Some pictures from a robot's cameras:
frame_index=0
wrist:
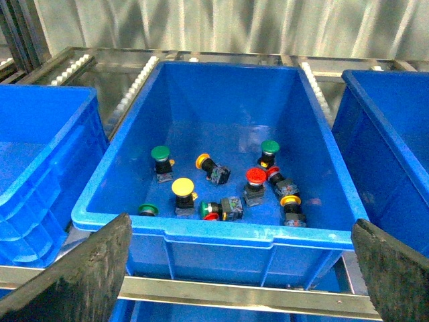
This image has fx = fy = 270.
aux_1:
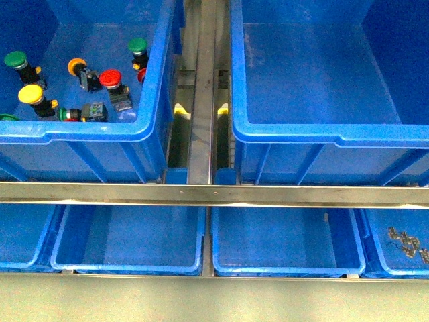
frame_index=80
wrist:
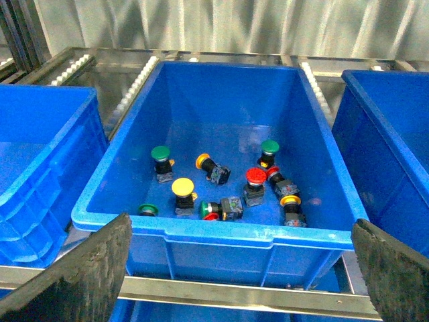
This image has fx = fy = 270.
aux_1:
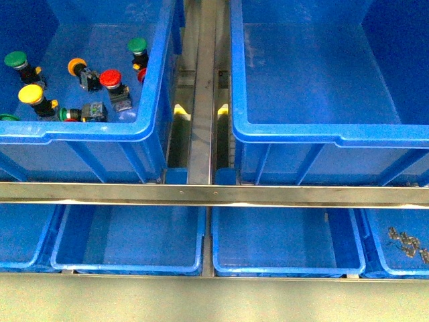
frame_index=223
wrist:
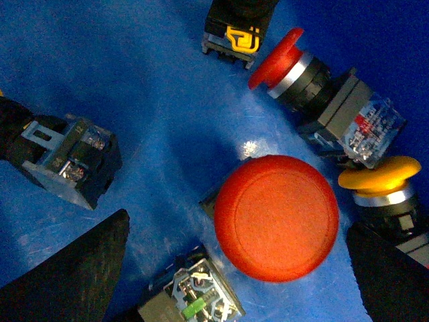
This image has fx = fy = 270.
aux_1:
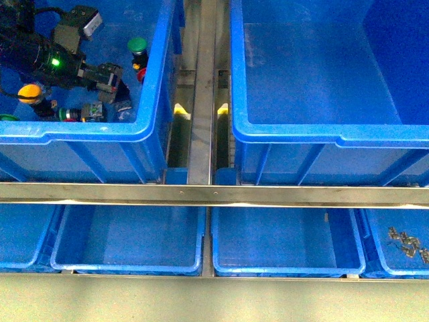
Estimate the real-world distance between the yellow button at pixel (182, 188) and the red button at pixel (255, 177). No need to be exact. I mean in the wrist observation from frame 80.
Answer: A string stretched from the yellow button at pixel (182, 188) to the red button at pixel (255, 177) would measure 14 cm.
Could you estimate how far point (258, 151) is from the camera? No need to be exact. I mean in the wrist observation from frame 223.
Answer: The depth of point (258, 151) is 15 cm.
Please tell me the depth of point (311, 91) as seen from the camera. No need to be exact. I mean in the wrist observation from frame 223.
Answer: From where the picture was taken, point (311, 91) is about 13 cm away.
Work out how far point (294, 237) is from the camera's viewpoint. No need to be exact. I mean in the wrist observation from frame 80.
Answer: The range from the camera to point (294, 237) is 30 cm.
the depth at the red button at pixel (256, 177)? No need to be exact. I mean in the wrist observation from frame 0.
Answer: Looking through the camera, the red button at pixel (256, 177) is about 52 cm away.
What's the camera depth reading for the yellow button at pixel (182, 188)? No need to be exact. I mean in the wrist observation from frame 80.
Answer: The yellow button at pixel (182, 188) is at a depth of 48 cm.
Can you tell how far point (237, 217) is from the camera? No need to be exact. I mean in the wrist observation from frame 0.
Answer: The z-distance from the camera to point (237, 217) is 49 cm.
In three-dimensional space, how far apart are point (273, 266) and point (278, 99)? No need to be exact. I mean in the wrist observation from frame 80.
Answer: The 3D distance between point (273, 266) and point (278, 99) comes to 46 cm.
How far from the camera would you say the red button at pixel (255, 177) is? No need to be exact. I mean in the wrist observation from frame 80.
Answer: The camera sees the red button at pixel (255, 177) at a depth of 51 cm.
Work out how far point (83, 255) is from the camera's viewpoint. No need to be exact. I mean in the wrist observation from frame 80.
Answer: From the lens, point (83, 255) is about 7 cm away.
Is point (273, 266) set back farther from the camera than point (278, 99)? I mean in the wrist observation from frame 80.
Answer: no
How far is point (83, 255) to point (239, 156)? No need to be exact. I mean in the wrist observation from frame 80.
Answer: As the crow flies, point (83, 255) to point (239, 156) is 59 cm.
